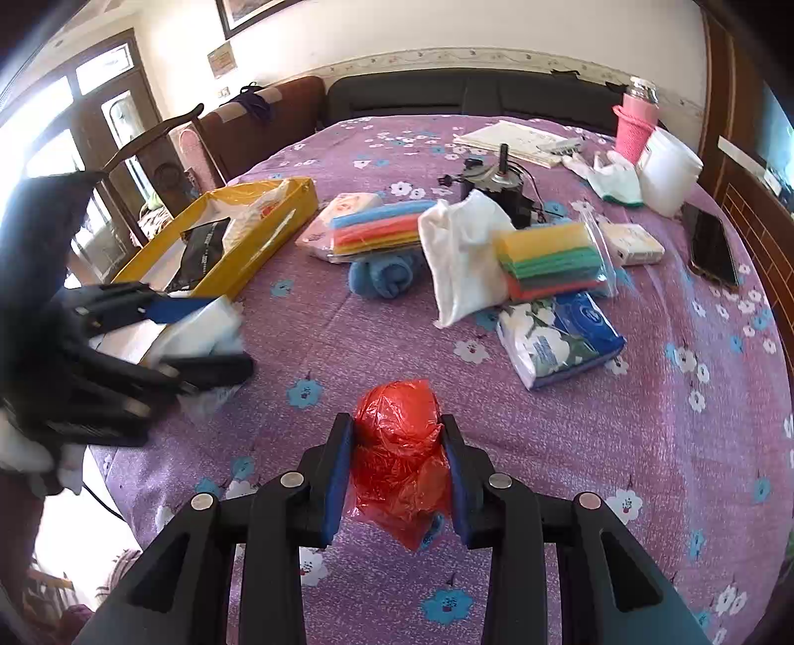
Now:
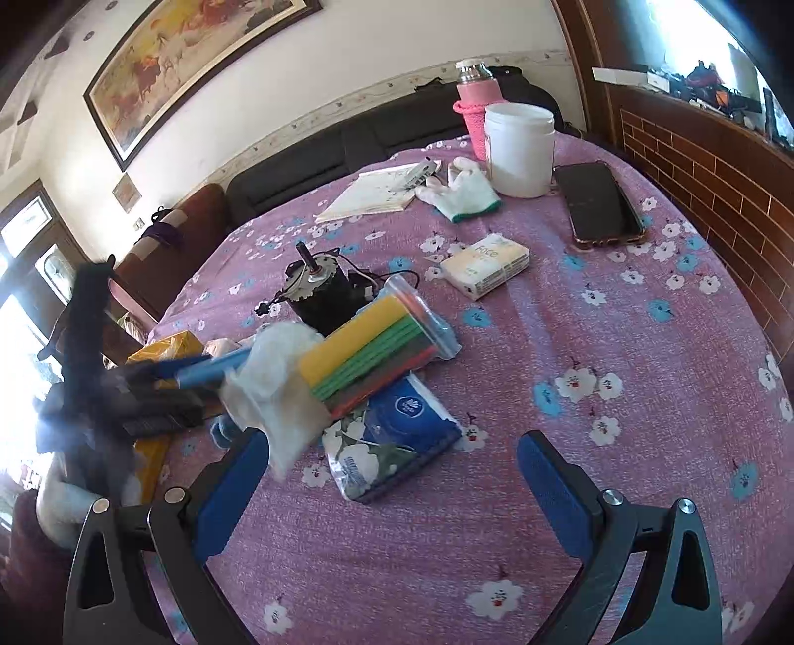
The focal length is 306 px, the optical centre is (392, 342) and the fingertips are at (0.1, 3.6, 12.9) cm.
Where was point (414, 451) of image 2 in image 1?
[596, 351]
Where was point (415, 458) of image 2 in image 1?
[595, 357]
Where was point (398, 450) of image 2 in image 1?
[584, 345]
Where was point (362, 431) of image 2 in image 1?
[553, 319]
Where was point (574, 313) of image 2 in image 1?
[689, 311]
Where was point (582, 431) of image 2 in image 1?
[685, 394]
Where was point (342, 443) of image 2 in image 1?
[533, 322]
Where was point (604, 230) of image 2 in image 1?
[712, 268]
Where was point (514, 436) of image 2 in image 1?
[647, 375]
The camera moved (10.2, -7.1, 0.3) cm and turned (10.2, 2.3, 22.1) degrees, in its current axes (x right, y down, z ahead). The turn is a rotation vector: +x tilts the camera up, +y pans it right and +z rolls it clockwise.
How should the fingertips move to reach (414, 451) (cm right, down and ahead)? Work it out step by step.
In image 1: (596, 351)
Lens distortion: too large to triangulate
Depth: about 15.6 cm
Right of the camera: about 1.2 cm
Down from the camera: about 5.8 cm
Offset = (right, down, depth) - fingertips = (1.2, 5.8, 15.6) - (0.1, 3.6, 12.9) = (1.1, 2.2, 2.7) cm
If I closed now, would that point be between the fingertips? no
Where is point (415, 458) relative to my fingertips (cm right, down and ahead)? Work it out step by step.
In image 1: (595, 357)
Lens distortion: too large to triangulate
Depth: about 15.5 cm
Right of the camera: about 1.2 cm
Down from the camera: about 6.2 cm
Offset = (right, down, depth) - fingertips = (1.2, 6.2, 15.5) - (0.1, 3.6, 12.9) = (1.1, 2.6, 2.6) cm
If I closed now, would that point be between the fingertips? no
